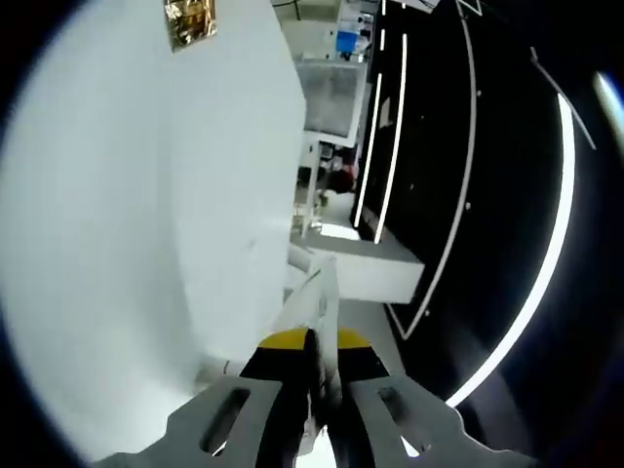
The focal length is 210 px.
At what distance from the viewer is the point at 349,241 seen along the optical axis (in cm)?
320.8

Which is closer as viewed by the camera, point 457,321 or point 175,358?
point 175,358

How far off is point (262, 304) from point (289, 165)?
1.477 ft

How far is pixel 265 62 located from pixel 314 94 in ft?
2.333

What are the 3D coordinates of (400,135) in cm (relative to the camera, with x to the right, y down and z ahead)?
(195.3, -227.2, 409.8)

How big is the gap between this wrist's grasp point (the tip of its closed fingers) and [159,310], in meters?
0.131

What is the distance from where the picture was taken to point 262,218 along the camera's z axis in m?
0.450

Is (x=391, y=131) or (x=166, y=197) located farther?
(x=391, y=131)

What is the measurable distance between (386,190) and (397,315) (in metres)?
2.898

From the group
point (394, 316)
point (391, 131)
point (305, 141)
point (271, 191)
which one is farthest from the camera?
point (391, 131)

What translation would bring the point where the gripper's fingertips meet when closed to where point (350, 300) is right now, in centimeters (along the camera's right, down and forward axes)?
(68.5, 125.9, 372.7)

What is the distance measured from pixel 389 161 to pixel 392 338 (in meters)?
4.026

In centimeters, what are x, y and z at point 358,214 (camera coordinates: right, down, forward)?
(125.8, -57.6, 597.9)

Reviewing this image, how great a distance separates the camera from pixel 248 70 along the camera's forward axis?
203 millimetres

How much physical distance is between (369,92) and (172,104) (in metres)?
6.118

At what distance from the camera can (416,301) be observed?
297.5 cm

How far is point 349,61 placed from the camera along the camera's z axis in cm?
69.5

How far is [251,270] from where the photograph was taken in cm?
41.4

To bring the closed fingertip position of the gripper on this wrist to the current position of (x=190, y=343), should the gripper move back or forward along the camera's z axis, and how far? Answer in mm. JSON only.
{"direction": "forward", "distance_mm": 55}

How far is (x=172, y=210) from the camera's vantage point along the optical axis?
142mm

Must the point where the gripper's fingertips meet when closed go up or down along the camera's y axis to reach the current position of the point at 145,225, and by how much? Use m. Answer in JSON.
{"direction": "up", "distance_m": 0.056}

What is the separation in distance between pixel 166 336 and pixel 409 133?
15.472 feet

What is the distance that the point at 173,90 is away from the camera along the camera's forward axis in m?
0.099

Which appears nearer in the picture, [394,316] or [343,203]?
[394,316]

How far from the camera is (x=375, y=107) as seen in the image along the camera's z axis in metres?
4.815

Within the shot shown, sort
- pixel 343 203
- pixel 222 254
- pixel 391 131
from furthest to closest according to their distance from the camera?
pixel 343 203 → pixel 391 131 → pixel 222 254

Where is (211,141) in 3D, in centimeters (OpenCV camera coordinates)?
(-10.9, -9.6, 18.0)
